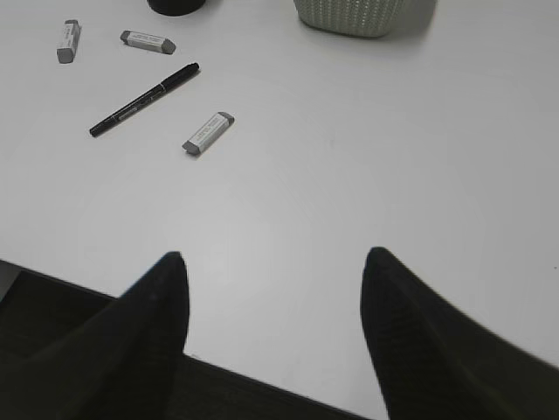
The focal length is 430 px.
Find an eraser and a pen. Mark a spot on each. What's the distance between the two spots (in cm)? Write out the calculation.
Eraser: at (144, 41), depth ≈ 50.0 cm
Pen: at (187, 72), depth ≈ 47.7 cm
Offset across the image ≈ 6.8 cm
Depth offset = 50.0 - 47.7 = 2.3 cm
Straight-line distance = √(offset across the image² + depth offset²) = √(6.8² + 2.3²) = 7.2 cm
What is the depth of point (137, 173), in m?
0.41
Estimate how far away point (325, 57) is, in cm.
49.7
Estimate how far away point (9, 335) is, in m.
1.11
